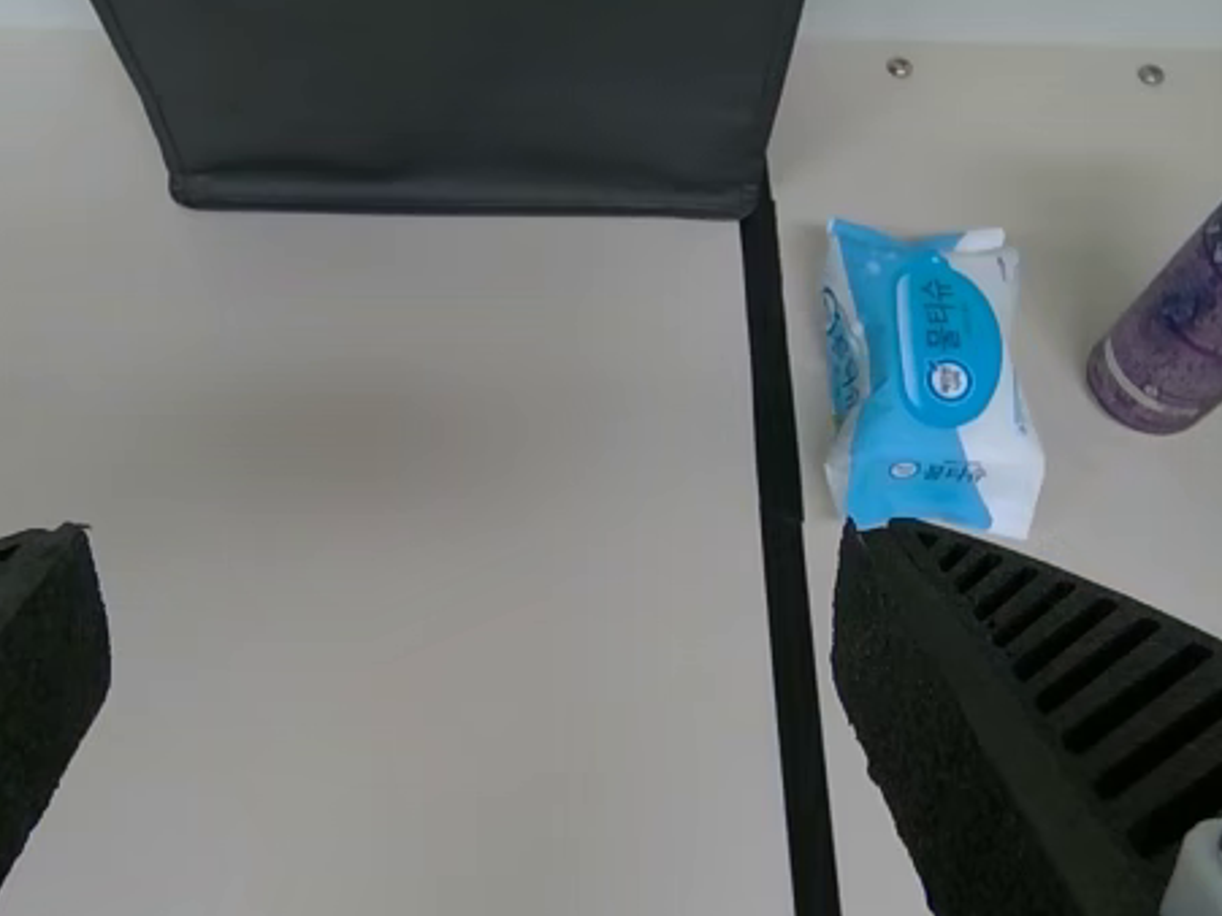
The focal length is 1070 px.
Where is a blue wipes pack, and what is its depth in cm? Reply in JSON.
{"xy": [933, 429], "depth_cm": 43.7}
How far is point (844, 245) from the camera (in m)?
0.49
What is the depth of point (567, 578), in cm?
46.0
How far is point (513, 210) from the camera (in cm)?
53.7
